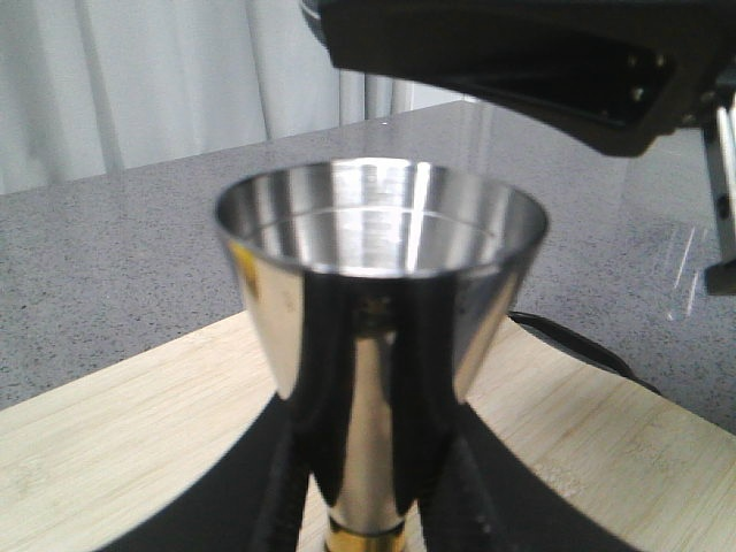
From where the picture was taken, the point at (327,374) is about 7.2 centimetres away.
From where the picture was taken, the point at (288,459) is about 8.1 centimetres away.
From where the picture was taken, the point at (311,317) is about 6.7 centimetres away.
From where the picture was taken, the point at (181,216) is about 49.3 centimetres away.
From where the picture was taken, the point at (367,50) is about 11.9 centimetres away.
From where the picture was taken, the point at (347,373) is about 7.1 centimetres away.
